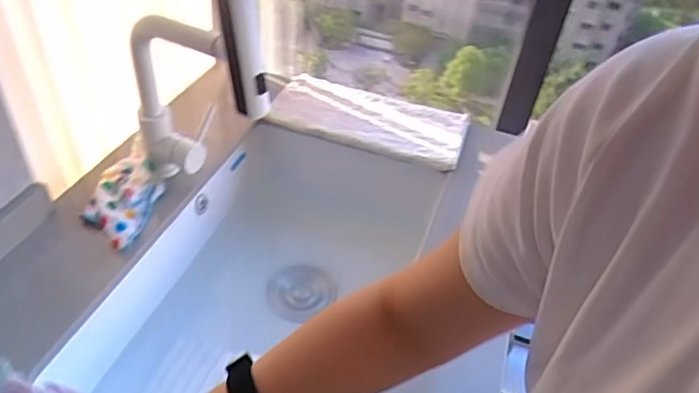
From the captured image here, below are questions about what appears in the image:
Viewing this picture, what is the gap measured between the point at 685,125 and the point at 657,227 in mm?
41

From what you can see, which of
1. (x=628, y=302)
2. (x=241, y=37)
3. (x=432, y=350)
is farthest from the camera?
(x=241, y=37)

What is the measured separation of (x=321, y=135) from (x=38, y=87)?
402 mm

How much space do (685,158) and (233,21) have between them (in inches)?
17.95

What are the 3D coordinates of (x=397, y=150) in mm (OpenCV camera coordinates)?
(75, -72, 871)

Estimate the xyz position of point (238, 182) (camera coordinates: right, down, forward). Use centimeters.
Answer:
(-18.3, -2.3, 90.3)

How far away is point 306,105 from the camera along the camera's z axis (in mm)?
930

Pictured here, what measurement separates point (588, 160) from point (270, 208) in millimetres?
745

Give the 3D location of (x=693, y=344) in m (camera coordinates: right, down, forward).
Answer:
(0.126, 0.054, 0.202)

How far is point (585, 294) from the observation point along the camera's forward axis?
25.0 centimetres

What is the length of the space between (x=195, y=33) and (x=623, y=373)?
19.96 inches

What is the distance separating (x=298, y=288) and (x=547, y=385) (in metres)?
0.604

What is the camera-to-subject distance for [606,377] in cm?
23.9

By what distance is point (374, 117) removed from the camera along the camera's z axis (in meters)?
0.920

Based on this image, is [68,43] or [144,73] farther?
[68,43]

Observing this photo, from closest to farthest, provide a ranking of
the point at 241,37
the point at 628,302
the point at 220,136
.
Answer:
the point at 628,302 < the point at 241,37 < the point at 220,136

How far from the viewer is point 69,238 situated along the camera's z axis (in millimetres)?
686

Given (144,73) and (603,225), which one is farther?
(144,73)

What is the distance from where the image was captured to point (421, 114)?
92.9 centimetres

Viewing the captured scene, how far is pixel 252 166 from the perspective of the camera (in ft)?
2.980

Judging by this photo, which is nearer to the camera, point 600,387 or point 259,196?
point 600,387

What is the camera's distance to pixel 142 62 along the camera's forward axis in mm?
688

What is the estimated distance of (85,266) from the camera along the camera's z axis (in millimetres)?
686
